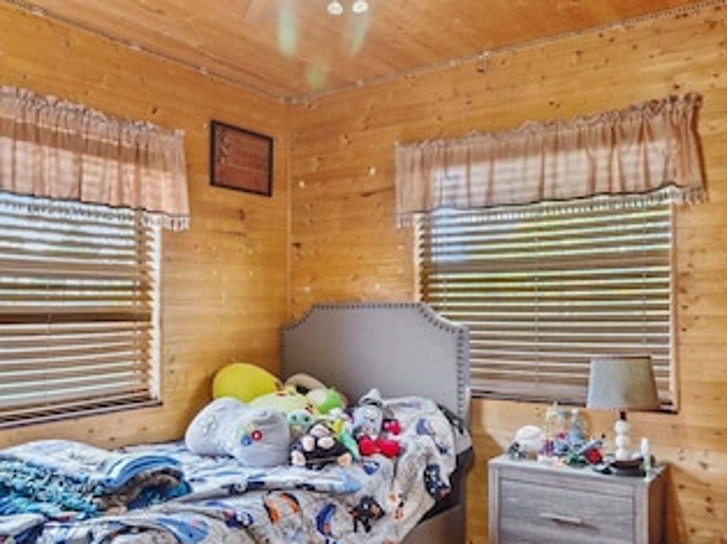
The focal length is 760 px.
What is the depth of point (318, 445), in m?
2.930
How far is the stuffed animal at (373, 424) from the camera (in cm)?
324.1
